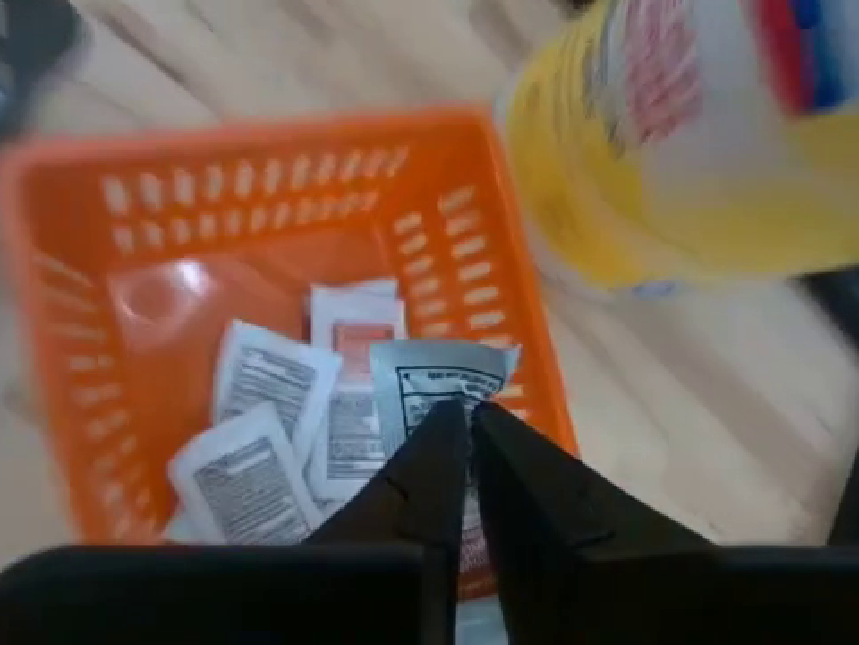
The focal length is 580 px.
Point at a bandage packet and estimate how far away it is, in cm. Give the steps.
Pixel: (237, 468)
Endpoints: (186, 512), (300, 464)
Size in the image = √((300 - 186)² + (512 - 464)²) = 124 px
Real size ≈ 3.1 cm
Depth = focal length · real size / size in the image = 580 · 3.1 / 124 = 14.5 cm
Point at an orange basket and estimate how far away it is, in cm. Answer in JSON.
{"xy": [176, 232], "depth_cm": 15.2}
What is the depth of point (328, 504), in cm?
16.1
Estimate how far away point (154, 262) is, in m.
0.16
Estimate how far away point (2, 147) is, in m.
0.14
